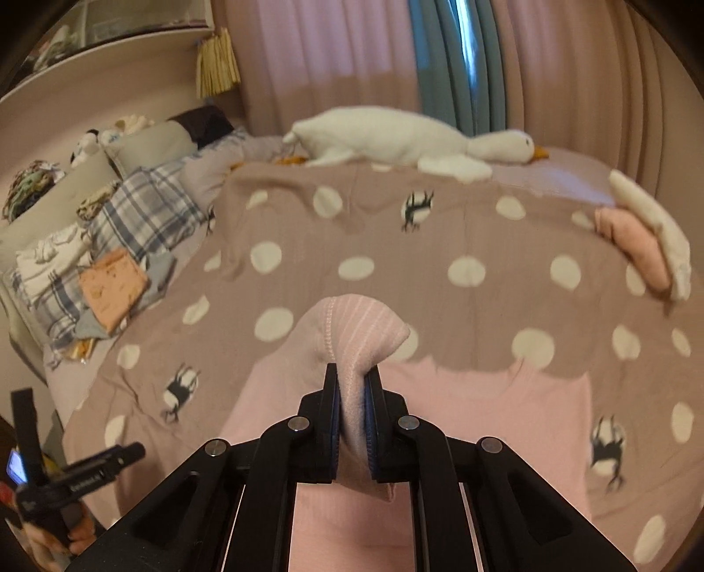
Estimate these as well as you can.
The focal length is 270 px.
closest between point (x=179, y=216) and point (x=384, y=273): point (x=384, y=273)
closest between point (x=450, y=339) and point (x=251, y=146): point (x=450, y=339)
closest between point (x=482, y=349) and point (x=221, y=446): point (x=221, y=446)
